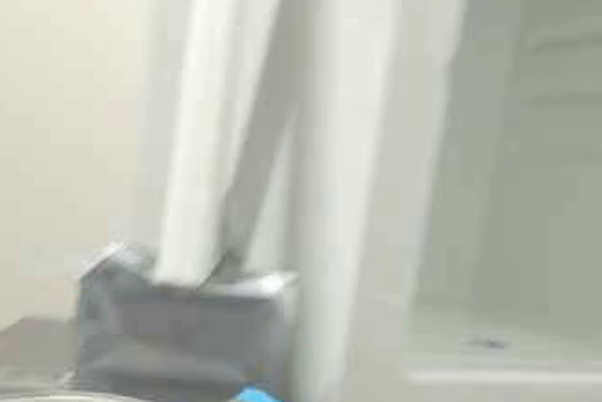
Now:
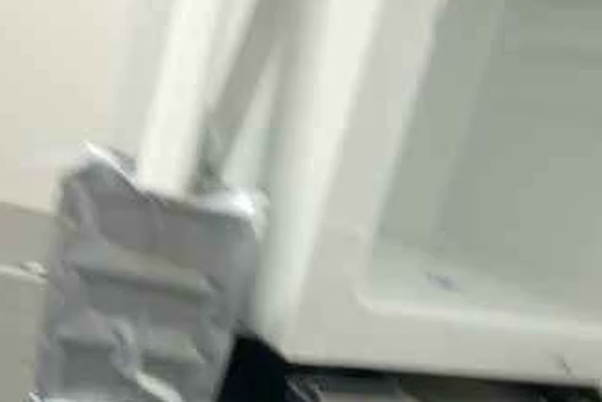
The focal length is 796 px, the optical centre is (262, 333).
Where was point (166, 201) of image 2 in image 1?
[190, 292]
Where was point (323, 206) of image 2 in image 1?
[355, 279]
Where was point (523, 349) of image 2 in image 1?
out of view
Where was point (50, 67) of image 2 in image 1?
[67, 179]
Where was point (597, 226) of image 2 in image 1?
out of view
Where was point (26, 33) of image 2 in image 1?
[42, 151]
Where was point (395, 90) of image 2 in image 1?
[415, 152]
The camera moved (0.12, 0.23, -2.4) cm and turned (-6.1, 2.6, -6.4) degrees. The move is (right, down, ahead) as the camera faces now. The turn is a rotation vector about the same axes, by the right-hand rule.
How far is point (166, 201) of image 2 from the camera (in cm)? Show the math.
Same point in image 1: (190, 292)
Lens distortion: small
With the camera's turn undone = (190, 292) rotated by (6.1, -2.6, 6.4) degrees = (162, 196)
Disparity in y = 196 - 201 = -5 px, too small to triangulate
Estimated depth: about 36.3 cm
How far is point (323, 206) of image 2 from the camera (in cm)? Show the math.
Same point in image 1: (355, 279)
Lens distortion: small
With the camera's turn undone = (355, 279) rotated by (6.1, -2.6, 6.4) degrees = (330, 202)
Disparity in x = 330 - 323 = 7 px, too small to triangulate
Estimated depth: about 37.9 cm
